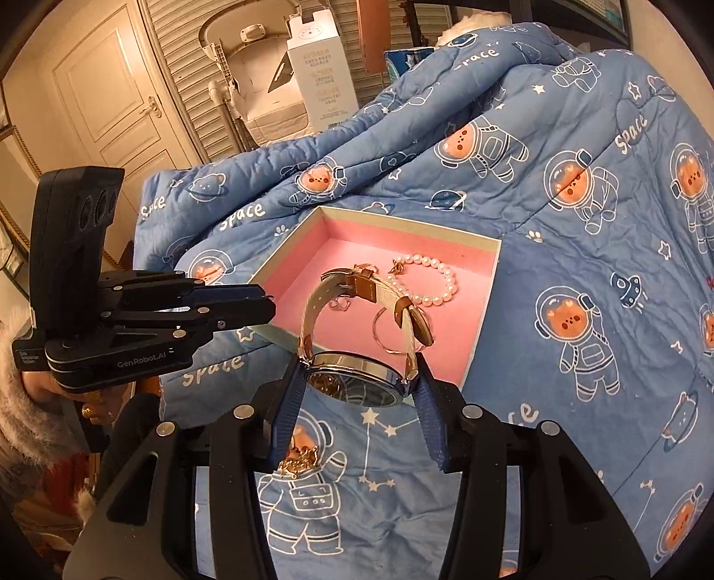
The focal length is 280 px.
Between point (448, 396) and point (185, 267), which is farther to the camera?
point (185, 267)

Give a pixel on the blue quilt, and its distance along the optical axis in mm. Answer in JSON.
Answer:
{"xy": [580, 277], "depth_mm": 219}

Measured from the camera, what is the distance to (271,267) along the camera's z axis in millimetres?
260

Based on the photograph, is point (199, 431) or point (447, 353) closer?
point (199, 431)

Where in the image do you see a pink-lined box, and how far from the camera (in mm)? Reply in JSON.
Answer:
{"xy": [383, 222], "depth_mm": 272}

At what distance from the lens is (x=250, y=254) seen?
0.33 metres

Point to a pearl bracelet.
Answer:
[430,278]

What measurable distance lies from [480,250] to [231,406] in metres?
0.27

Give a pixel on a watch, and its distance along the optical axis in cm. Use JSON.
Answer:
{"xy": [357, 383], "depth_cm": 9.9}

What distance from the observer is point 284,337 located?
21.1 cm

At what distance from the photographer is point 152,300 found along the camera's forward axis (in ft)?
0.50

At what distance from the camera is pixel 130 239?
6.022 feet

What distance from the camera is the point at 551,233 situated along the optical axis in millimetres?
256

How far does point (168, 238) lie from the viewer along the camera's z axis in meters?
0.33

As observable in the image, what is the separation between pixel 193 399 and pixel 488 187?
0.40 meters

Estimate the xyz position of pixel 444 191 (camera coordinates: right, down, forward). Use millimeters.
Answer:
(113, -124, 324)

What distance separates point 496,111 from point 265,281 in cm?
31.7

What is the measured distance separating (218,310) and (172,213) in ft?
0.90

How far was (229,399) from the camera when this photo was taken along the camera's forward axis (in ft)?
0.71

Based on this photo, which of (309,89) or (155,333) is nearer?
(155,333)

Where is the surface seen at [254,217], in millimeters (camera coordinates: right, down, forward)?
(-139, -96, 350)
